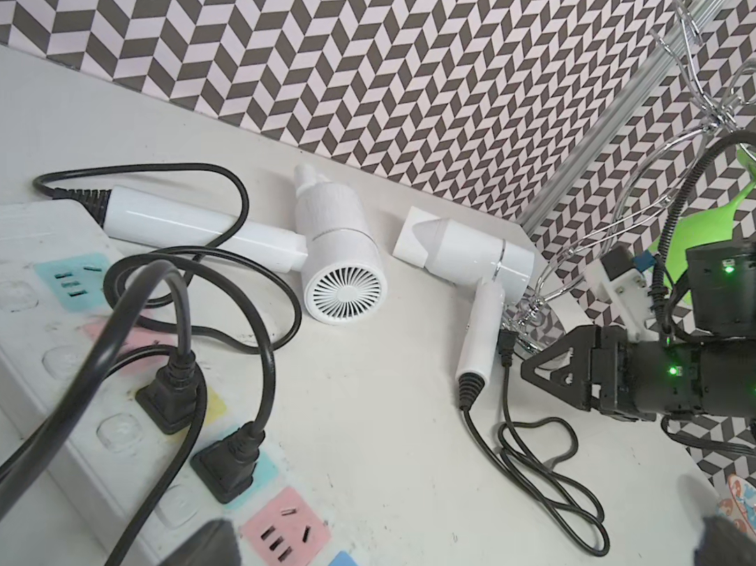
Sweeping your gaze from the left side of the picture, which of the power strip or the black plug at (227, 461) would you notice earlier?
the power strip
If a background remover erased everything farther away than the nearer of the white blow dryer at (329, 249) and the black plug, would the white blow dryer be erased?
yes
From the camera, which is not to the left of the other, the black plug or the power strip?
the black plug
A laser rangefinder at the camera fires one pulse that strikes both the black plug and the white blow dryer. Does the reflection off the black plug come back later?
no
